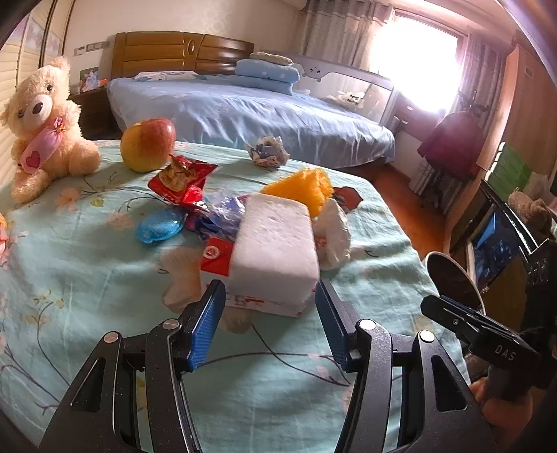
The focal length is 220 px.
Quick one: depth of the apple (inches)? Return JSON. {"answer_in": 9.8}
Would you say the white foam block is wider than 5 inches? Return JSON. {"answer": false}
Tell which is farther away: the white foam block or the red snack bag. Return JSON. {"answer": "red snack bag"}
Straight-line distance, the red snack bag at pixel (178, 183) to the white foam block at pixel (273, 263) (inches)? Return JSON. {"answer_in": 6.3}
